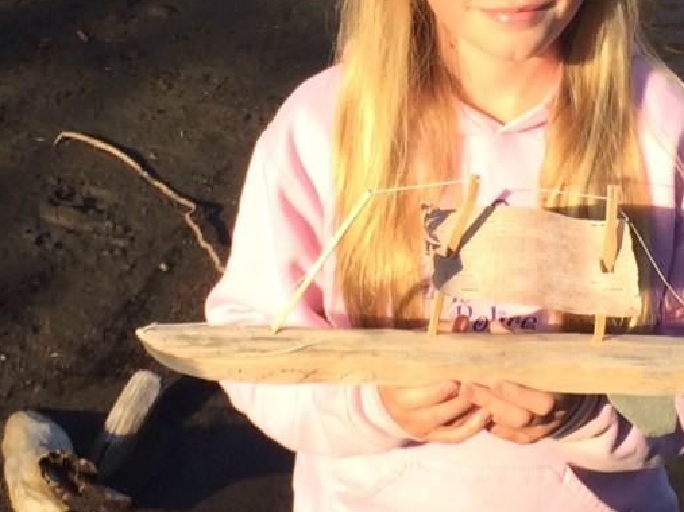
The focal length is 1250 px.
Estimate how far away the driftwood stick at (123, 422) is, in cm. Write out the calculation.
Edge pixels: (154, 371), (97, 472)
Real size ≈ 39.8 cm
Size in pixels = √((154 − 97)² + (472 − 371)²) = 116 px
Depth = focal length × real size / size in pixels = 1250 × 39.8 / 116 = 428.9 cm
